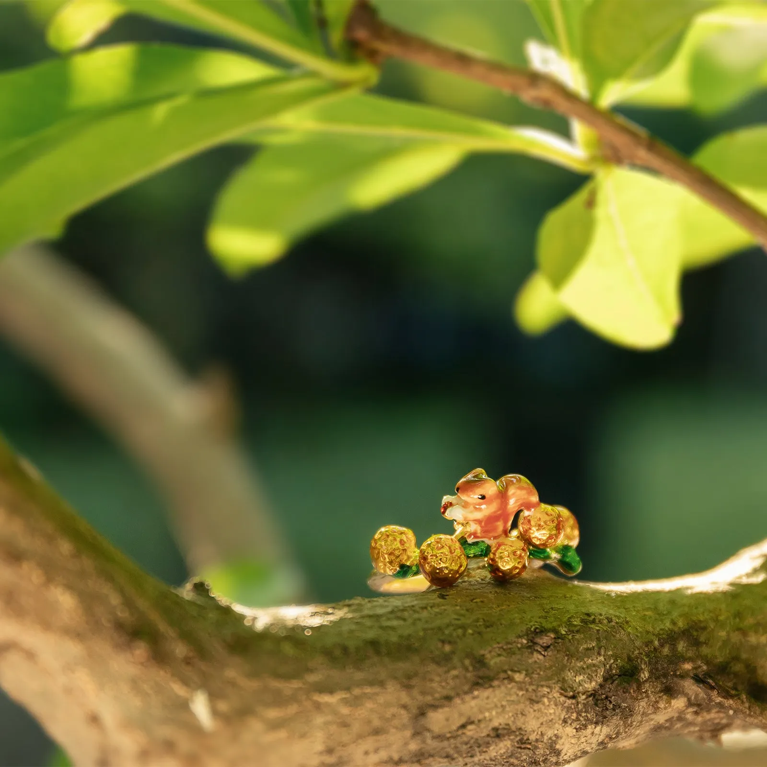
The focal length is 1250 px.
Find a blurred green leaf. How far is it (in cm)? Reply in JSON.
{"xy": [316, 190], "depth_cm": 15.6}
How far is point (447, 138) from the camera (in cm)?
13.8
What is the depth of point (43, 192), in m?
0.117
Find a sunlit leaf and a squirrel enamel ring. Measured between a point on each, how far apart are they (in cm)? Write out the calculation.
Sunlit leaf: pixel (430, 128), depth ≈ 13.7 cm
Squirrel enamel ring: pixel (479, 538), depth ≈ 12.8 cm
Difference across the image ≈ 4.4 cm
Depth difference = 13.7 - 12.8 = 0.9 cm
Straight-line distance = √(difference across the image² + depth difference²) = √(4.4² + 0.9²) = 4.5 cm
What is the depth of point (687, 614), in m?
0.120
